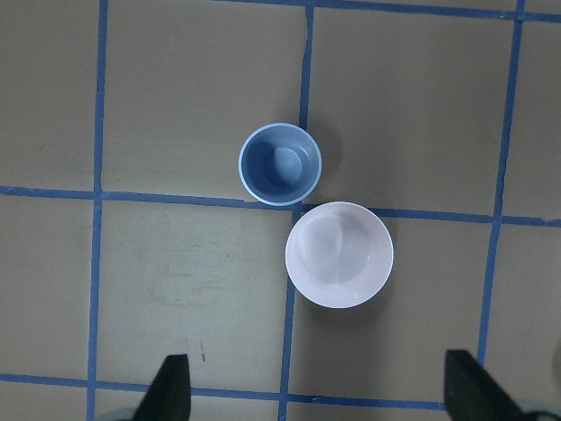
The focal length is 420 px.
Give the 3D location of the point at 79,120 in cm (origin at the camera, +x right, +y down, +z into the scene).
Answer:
(-23.9, -10.7, 49.6)

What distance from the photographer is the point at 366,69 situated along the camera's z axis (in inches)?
19.11

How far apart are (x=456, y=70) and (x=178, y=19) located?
1.078 ft

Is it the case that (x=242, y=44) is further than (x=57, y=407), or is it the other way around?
(x=57, y=407)

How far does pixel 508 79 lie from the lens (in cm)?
48.3

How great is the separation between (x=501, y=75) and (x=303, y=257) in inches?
12.38

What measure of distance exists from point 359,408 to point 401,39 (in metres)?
0.448

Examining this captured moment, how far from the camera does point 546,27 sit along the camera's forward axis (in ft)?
1.567

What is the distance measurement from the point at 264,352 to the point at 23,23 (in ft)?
1.593

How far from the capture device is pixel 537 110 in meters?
0.485

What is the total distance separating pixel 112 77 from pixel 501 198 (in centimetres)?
48.2

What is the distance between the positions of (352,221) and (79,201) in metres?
0.328

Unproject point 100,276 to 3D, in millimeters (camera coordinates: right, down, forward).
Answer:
(-219, 81, 511)

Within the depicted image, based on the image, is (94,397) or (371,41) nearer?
(371,41)

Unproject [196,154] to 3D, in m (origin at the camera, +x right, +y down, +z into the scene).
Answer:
(-0.100, -0.066, 0.498)

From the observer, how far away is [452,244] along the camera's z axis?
0.500m

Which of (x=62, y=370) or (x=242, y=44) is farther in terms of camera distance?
(x=62, y=370)

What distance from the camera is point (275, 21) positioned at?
0.483 m

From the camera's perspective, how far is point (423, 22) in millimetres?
480

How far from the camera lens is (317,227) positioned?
50.0cm

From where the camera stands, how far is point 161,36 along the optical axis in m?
0.486
